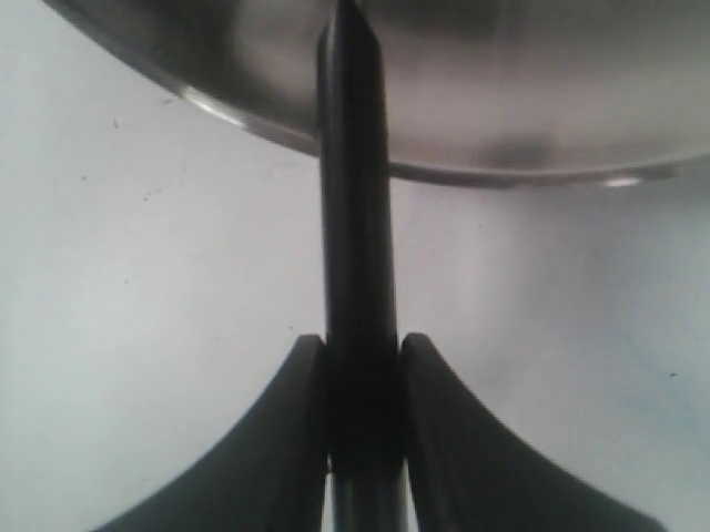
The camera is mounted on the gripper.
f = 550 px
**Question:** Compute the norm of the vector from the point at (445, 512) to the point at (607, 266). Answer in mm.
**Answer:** That's roughly 87 mm.

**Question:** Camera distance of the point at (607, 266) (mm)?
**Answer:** I'd say 128 mm.

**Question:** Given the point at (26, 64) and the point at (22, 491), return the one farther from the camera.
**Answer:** The point at (22, 491) is more distant.

